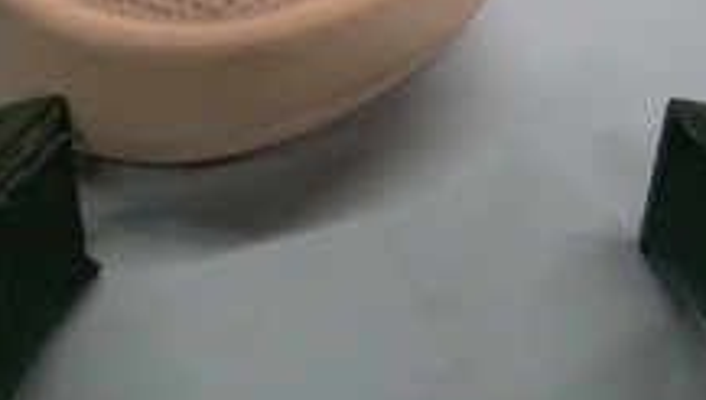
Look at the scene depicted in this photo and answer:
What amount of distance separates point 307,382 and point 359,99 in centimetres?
4.3

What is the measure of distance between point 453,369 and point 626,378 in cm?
2.4

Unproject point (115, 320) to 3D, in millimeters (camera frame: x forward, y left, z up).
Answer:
(95, 32, -16)

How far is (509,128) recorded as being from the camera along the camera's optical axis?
125 mm

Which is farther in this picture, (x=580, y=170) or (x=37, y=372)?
(x=580, y=170)

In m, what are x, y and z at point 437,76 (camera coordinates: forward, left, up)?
(0.131, -0.015, 0.023)

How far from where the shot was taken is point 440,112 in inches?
4.97

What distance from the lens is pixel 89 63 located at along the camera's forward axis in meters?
0.098

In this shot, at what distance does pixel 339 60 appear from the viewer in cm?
10.3

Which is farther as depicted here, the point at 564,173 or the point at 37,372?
the point at 564,173

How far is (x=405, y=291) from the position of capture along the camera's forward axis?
0.360 feet

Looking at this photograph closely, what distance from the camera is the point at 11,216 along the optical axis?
0.256ft

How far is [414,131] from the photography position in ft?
0.407

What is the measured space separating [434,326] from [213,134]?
0.044 m

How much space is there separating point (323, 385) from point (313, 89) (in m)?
0.043

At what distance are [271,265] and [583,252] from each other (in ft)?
0.160

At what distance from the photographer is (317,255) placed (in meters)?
0.112

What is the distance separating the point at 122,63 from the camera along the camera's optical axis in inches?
3.90

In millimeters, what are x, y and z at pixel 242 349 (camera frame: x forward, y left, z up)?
(104, 16, -22)

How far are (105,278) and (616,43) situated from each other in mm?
101

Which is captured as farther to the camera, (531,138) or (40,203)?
(531,138)
